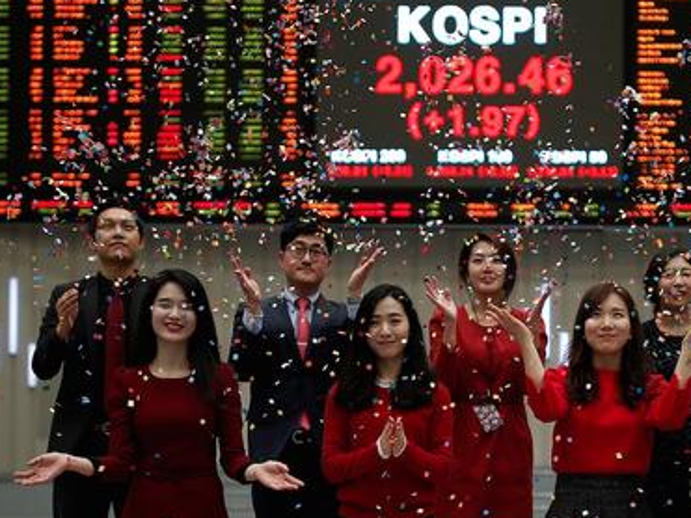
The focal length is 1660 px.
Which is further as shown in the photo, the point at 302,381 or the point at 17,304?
the point at 17,304

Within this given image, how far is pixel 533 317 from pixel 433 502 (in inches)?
33.8

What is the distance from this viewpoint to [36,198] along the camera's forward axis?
45.8ft

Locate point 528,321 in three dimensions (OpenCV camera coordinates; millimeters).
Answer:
(636, 217, 5778)

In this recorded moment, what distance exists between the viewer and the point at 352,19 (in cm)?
1339

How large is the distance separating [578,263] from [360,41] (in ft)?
10.5

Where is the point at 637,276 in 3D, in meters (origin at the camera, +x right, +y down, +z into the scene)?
(2.64, 0.16, 14.93)

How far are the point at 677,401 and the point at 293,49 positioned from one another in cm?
877

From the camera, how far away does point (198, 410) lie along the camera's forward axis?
5.17 metres

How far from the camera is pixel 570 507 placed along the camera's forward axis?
5149 millimetres

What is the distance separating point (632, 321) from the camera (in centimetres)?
529

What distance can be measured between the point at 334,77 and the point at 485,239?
318 inches

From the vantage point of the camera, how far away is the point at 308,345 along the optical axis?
5.86 meters

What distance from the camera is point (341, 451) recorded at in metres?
5.30

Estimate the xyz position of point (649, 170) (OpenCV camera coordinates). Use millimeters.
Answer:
(2425, -709, 13216)

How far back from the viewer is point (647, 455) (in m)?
5.18

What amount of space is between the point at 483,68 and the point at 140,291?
321 inches

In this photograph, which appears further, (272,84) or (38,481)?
(272,84)

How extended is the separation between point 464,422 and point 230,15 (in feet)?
27.2

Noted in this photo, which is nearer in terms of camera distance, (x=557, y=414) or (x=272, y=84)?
(x=557, y=414)

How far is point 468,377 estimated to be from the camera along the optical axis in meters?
5.73
